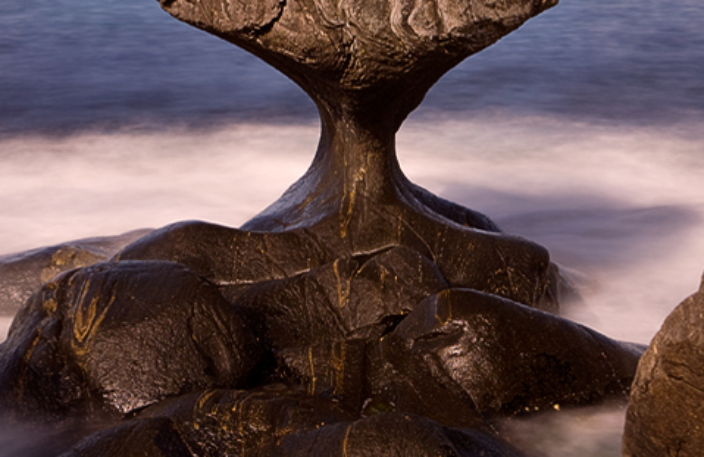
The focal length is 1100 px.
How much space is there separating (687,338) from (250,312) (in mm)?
2550

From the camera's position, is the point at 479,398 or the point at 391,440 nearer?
the point at 391,440

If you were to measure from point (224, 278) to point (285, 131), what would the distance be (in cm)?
519

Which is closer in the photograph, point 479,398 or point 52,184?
point 479,398

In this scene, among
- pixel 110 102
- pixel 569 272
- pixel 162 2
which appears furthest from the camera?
pixel 110 102

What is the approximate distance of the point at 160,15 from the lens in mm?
16519

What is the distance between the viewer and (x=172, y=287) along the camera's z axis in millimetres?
4657

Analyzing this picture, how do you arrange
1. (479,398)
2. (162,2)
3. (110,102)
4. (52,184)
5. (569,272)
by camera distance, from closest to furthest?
(479,398)
(162,2)
(569,272)
(52,184)
(110,102)

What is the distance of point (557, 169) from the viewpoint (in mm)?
9381

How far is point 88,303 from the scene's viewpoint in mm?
4625

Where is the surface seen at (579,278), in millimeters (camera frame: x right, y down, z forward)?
(1386, 300, 6767)

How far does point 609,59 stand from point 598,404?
31.0 feet

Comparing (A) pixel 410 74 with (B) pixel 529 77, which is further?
(B) pixel 529 77

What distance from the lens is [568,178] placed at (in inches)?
358

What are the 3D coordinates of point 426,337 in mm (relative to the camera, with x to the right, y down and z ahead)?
(316, 457, 4711)

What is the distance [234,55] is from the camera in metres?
13.3

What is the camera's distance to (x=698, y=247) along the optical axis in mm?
7433

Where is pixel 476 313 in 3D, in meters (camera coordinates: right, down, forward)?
(0.52, 0.36, 4.67)

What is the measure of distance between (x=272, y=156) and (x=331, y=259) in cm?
425

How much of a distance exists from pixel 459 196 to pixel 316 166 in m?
2.85

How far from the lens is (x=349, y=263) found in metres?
5.31

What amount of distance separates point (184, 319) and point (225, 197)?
3.92 meters

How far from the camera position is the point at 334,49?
16.9 feet
